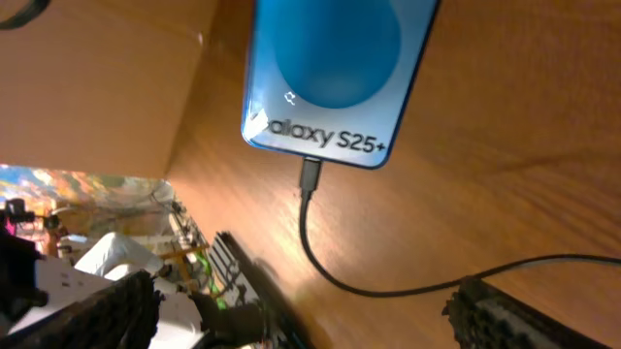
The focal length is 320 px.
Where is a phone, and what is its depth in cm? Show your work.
Position in the image: (335, 54)
Opposite edges: (248, 61), (411, 85)
Span in the image = sqrt((411 - 248)^2 + (85 - 61)^2) = 165 px
Real span ≈ 7.4 cm
Distance from the camera = focal length * real span / span in the image = 320 * 7.4 / 165 = 14.4 cm
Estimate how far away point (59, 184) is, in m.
2.03
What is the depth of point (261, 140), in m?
0.16
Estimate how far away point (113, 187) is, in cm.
219.4
